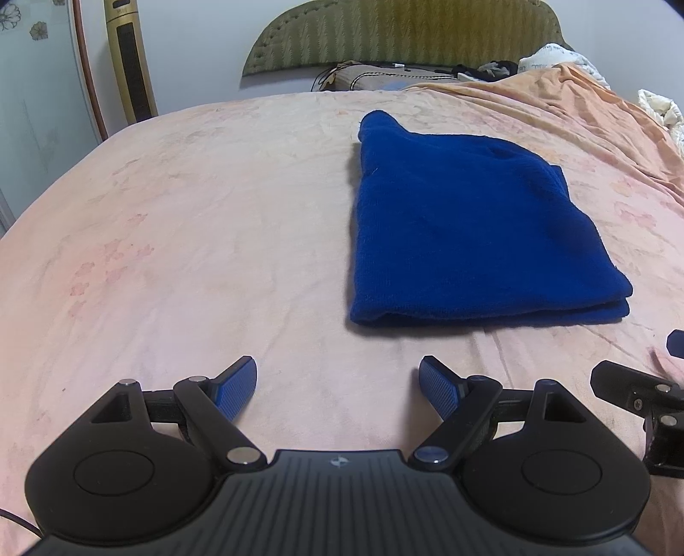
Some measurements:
From the camera's viewpoint, the farther of pixel x=581, y=412 and pixel x=359, y=535 is pixel x=581, y=412.
Measured from the camera, the closer of pixel x=176, y=69 and pixel x=226, y=258 is pixel x=226, y=258.
The range from the camera to pixel x=516, y=281 is 0.180 meters.
From the viewpoint of this photo, pixel x=274, y=300 is 0.206 meters away.
In this image, the depth of pixel x=125, y=376 is roughly 0.161 meters.
